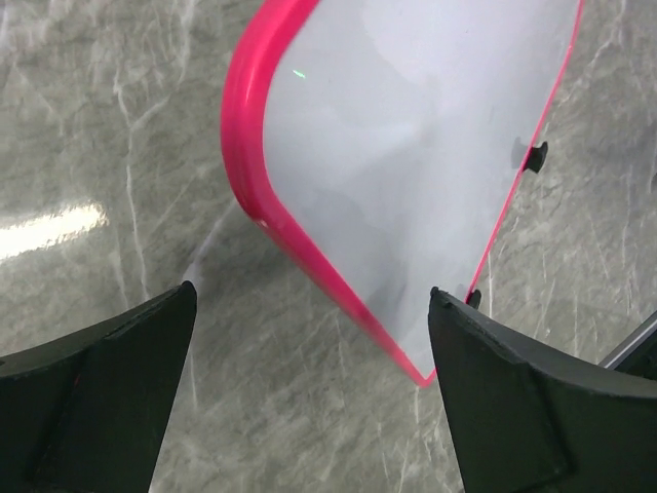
The distance between the lens and the surface at 359,418 is thirty centimetres.
Looking through the camera, the surface at 102,154 is about twenty-two centimetres away.
The depth at the surface at 222,193 is twenty-five centimetres.
In this photo, of the surface at 225,438 and the surface at 474,357, the more distant one is the surface at 225,438.
Of the surface at 123,162 and the surface at 125,365, the one in front from the camera's view is the surface at 125,365.
